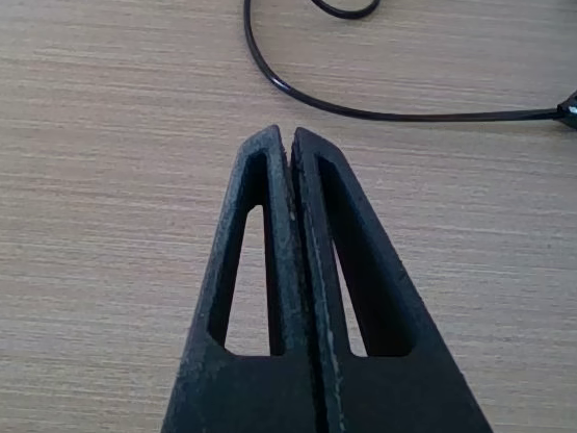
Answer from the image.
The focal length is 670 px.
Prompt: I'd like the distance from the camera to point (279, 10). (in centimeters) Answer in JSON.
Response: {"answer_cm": 33.1}

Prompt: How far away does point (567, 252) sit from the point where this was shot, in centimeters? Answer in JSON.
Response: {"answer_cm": 28.0}

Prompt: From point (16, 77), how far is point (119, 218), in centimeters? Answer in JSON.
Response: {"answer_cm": 9.0}

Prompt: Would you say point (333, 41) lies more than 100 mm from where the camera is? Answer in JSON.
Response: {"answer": true}

